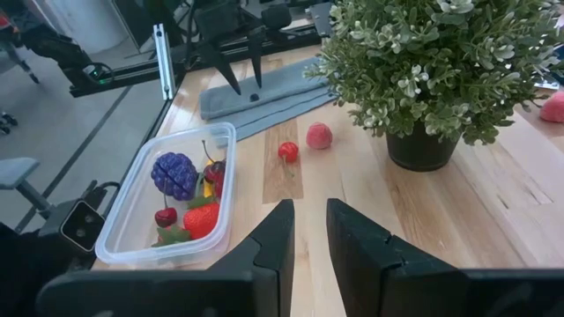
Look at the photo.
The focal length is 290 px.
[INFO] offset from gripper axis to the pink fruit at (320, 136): 3.4 cm to the right, then 3.8 cm down
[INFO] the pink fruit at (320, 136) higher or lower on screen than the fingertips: higher
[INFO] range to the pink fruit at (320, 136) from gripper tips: 24.6 cm
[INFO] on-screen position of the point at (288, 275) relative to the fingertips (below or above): below
